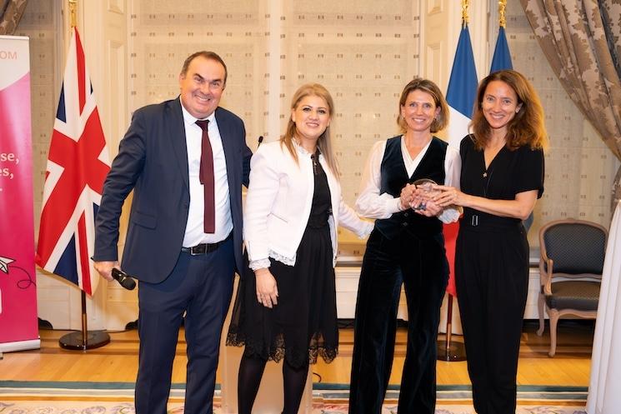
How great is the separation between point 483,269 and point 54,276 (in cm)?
360

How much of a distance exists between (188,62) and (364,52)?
2.85m

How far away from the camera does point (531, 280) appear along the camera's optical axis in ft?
17.2

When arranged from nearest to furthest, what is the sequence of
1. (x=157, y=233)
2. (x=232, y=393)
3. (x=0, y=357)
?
(x=157, y=233) → (x=232, y=393) → (x=0, y=357)

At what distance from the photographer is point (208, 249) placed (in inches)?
105

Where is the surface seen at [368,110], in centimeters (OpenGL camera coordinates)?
(48, 80, -536)

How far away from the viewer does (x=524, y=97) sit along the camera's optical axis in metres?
2.76

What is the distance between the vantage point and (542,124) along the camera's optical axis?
9.12ft

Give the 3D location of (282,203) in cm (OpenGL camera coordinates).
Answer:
(-11, 1, -268)

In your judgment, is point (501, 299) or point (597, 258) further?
point (597, 258)

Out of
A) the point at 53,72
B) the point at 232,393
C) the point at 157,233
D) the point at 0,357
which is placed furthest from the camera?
the point at 53,72

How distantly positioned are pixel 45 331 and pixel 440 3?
13.1 feet

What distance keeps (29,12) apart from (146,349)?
357 cm

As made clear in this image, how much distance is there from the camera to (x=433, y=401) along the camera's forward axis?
305 centimetres

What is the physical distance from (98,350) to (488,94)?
3.26 metres

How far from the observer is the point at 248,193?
2.65 meters

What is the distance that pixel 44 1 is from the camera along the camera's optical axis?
5.10 metres

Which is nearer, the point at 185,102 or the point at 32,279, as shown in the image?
the point at 185,102

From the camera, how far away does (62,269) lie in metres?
4.50

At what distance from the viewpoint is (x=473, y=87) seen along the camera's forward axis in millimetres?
4582

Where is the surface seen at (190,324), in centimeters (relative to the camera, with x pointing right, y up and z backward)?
(-51, -50, -277)

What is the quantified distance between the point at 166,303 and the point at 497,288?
1.40 meters

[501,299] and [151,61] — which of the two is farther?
[151,61]
